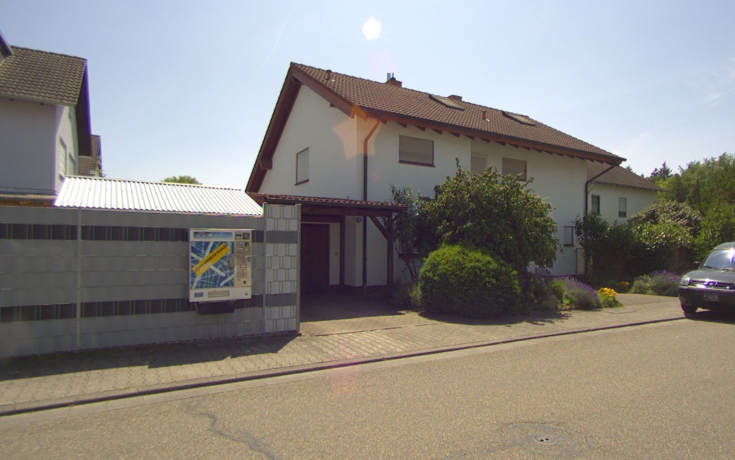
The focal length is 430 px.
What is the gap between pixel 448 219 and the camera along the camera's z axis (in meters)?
12.8

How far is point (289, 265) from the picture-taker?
7.17 meters

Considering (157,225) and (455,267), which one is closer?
(157,225)

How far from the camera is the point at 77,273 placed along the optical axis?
5.74 m

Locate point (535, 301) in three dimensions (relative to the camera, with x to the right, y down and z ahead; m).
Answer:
(3.99, 1.63, 10.16)

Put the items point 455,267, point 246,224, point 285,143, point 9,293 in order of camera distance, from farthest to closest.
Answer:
point 285,143 → point 455,267 → point 246,224 → point 9,293

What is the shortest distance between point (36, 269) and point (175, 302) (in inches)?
67.7

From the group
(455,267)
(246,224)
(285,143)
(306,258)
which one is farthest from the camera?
(285,143)

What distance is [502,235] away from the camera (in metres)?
10.0

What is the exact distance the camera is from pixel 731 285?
368 inches

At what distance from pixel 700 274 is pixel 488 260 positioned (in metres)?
5.15

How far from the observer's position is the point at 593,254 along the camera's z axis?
17.7m

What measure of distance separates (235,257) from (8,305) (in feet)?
9.19

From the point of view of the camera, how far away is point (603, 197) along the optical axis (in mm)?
29108

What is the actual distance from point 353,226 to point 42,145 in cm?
1021

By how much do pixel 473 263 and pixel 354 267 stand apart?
507 cm

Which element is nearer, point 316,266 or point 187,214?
point 187,214

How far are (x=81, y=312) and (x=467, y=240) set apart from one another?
7.55 metres

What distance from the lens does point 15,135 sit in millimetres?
13420

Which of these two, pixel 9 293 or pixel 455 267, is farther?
pixel 455 267

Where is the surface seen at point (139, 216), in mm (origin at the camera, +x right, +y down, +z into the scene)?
(-3259, -181, 6150)

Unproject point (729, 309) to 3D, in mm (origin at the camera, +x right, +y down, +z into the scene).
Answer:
(9189, 1943, 10830)

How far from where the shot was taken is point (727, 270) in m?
9.79
